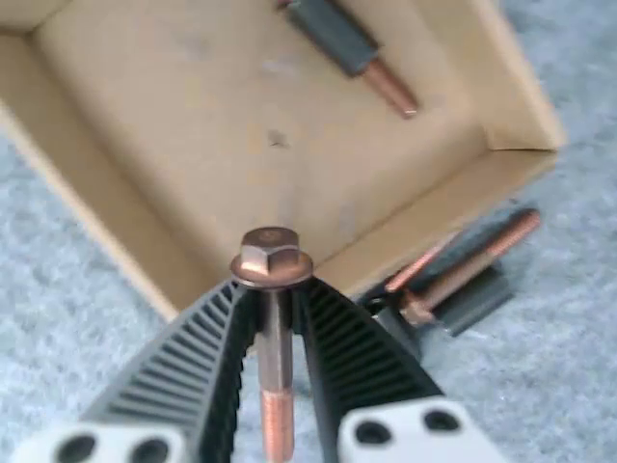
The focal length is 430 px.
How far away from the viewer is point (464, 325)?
0.19 meters

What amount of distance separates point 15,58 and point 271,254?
11.7cm

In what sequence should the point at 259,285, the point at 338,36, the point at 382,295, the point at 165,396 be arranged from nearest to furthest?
1. the point at 165,396
2. the point at 259,285
3. the point at 338,36
4. the point at 382,295

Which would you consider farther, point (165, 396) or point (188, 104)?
point (188, 104)

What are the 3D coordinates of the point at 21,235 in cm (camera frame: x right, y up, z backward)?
(-12.8, 0.0, -19.5)

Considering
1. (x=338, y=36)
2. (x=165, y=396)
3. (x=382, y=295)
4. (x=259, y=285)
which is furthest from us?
(x=382, y=295)

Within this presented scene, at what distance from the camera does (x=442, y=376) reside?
207 millimetres

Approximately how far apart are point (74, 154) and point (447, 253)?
5.92 inches

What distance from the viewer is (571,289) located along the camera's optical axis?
0.19 meters

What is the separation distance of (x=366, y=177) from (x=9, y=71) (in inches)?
5.14

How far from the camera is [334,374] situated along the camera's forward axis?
0.09 meters

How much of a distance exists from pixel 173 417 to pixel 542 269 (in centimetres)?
16.8

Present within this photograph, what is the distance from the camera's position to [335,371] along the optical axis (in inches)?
3.61

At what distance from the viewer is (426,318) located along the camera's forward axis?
0.635 feet

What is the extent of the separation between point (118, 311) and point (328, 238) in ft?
0.34

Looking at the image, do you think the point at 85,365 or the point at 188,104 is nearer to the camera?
the point at 188,104

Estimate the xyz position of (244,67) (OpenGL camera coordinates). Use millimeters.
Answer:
(-24, 63, -164)

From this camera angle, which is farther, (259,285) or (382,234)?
(382,234)

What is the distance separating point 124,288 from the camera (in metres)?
0.20

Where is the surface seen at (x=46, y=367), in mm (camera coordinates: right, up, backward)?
(-130, -65, -217)

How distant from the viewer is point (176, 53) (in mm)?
164

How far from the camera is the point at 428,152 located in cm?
17.3

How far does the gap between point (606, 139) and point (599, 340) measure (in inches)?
3.59
